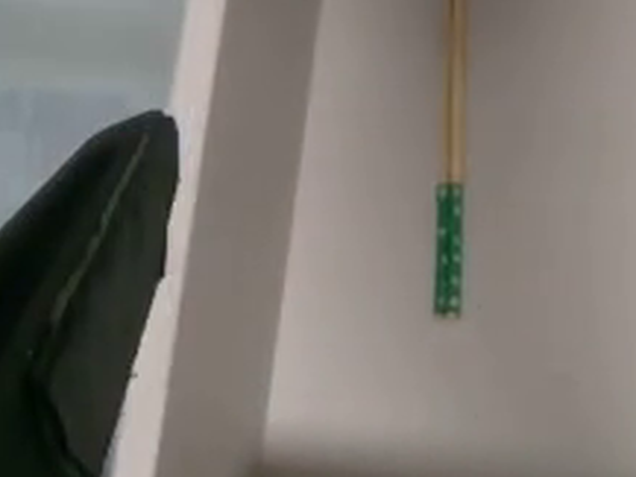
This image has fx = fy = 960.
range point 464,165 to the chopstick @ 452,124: 2.4 cm.
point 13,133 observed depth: 98.0 cm.
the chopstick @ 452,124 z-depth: 52.3 cm.
